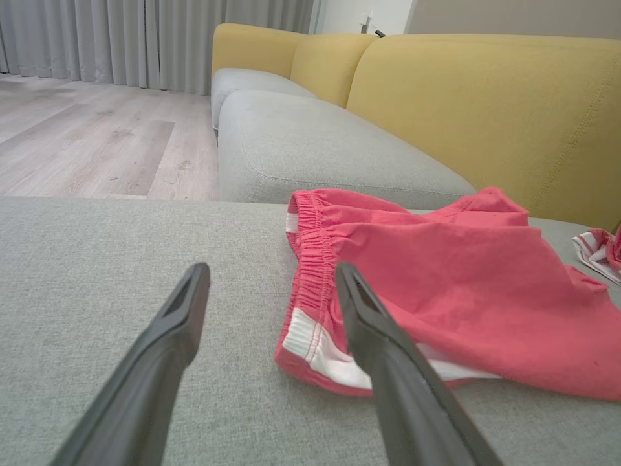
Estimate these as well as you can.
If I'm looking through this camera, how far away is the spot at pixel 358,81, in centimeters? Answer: 152.6 cm
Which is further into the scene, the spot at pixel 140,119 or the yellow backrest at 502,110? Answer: the spot at pixel 140,119
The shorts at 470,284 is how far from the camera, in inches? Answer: 9.6 in
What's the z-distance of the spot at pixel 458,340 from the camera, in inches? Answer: 7.3 in
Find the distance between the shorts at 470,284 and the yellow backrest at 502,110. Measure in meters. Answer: 0.712 m
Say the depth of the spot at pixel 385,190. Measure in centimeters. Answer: 66.2 cm
